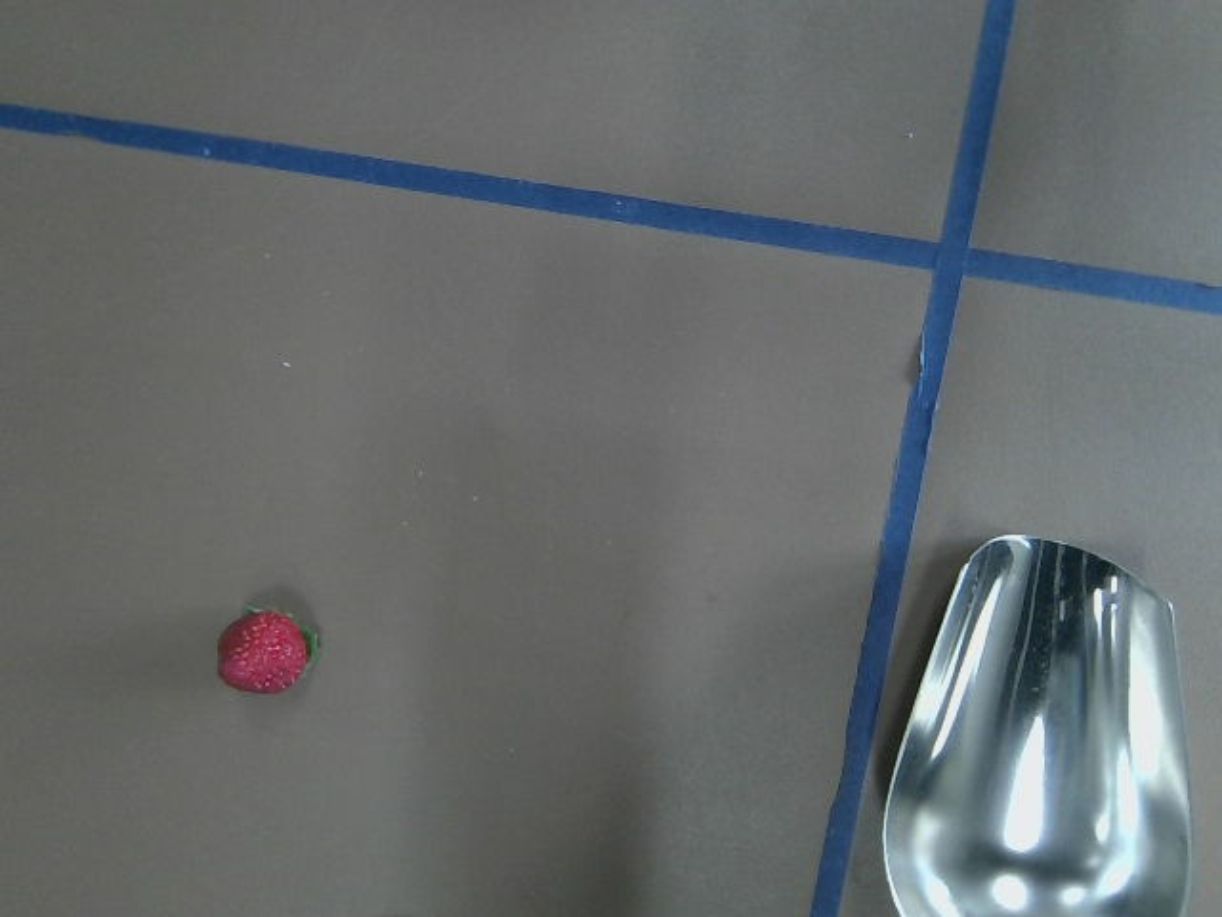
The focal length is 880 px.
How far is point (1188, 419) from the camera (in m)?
0.309
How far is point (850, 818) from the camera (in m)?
0.324
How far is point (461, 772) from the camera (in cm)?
33.9
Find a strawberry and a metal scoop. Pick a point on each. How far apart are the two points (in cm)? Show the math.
Strawberry: pixel (264, 650), depth ≈ 31.9 cm
Metal scoop: pixel (1037, 801), depth ≈ 30.1 cm
Difference in the image plane ≈ 27.5 cm
Depth difference = 31.9 - 30.1 = 1.8 cm
Distance = √(difference in the image plane² + depth difference²) = √(27.5² + 1.8²) = 27.6 cm
